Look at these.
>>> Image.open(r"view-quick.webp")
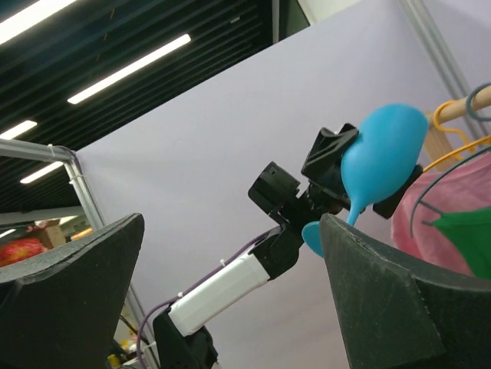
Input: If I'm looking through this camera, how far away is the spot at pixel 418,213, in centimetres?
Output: 54.8
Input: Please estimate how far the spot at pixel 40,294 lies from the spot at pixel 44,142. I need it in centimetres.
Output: 352.6
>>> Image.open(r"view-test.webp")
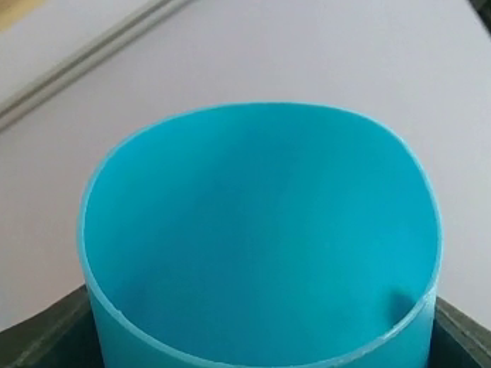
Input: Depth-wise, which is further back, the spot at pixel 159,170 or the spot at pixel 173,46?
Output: spot at pixel 173,46
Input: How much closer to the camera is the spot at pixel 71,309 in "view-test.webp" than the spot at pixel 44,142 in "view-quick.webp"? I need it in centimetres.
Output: 286.7
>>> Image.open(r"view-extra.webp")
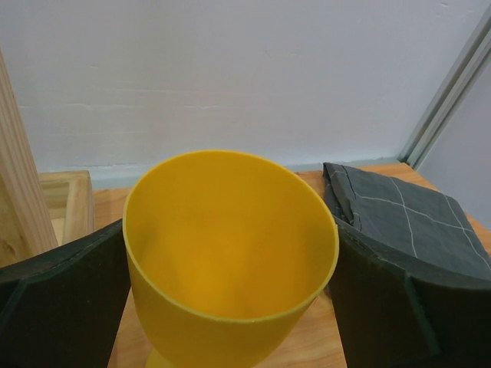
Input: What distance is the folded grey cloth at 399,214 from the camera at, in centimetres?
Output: 34.8
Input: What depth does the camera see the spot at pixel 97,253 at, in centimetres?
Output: 10.3
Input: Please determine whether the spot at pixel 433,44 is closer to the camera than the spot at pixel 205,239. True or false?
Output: False
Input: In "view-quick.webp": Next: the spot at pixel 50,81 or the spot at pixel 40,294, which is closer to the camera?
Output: spot at pixel 40,294
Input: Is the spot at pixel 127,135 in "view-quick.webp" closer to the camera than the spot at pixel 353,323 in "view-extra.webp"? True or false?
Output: False
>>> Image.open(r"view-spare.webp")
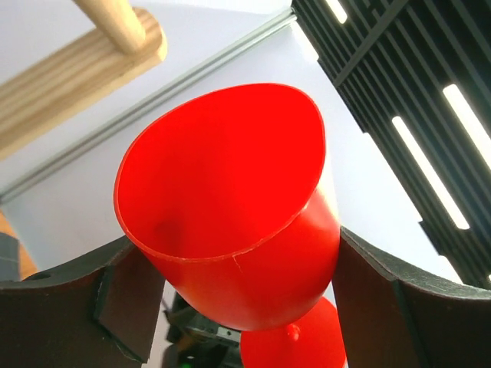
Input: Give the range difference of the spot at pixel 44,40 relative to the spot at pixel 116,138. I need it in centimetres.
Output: -38.6
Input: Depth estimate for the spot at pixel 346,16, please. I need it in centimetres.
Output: 251.5
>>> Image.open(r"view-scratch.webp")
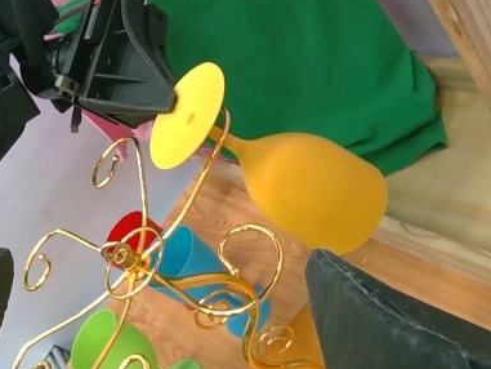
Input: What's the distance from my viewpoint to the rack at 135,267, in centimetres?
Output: 34.4
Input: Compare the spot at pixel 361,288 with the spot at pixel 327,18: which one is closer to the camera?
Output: spot at pixel 361,288
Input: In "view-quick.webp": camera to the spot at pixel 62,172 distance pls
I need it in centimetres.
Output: 378.1
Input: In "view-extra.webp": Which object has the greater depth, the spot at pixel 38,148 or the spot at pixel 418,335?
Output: spot at pixel 38,148
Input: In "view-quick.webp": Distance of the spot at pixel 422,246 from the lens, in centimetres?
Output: 60.3
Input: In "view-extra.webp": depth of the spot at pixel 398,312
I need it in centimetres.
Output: 7.5
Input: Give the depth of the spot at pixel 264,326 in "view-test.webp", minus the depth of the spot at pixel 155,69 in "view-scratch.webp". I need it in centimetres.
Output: -19.7
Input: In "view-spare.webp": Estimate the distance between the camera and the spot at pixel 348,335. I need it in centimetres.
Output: 11.2
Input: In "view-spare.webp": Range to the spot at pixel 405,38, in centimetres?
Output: 210.7
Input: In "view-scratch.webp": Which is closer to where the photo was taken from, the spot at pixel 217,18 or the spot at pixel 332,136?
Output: spot at pixel 217,18
